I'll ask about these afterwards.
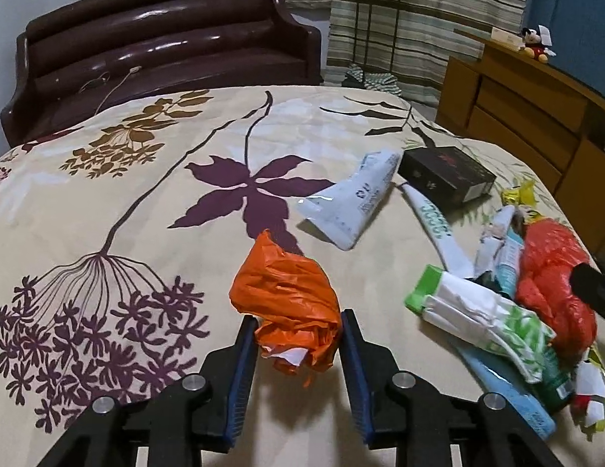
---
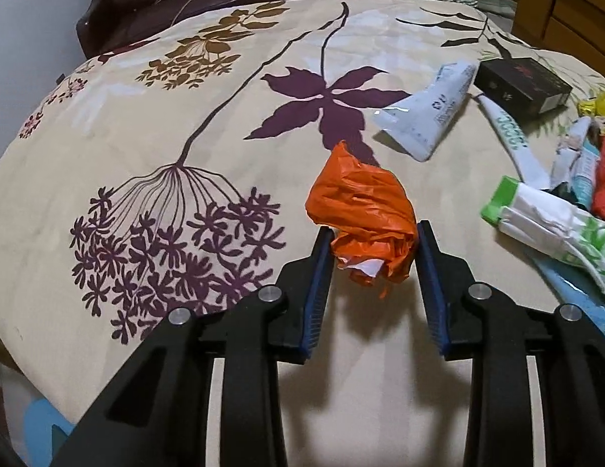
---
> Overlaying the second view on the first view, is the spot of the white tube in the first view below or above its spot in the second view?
Below.
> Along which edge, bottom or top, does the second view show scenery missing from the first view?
Bottom.
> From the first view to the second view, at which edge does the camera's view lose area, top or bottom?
Top.
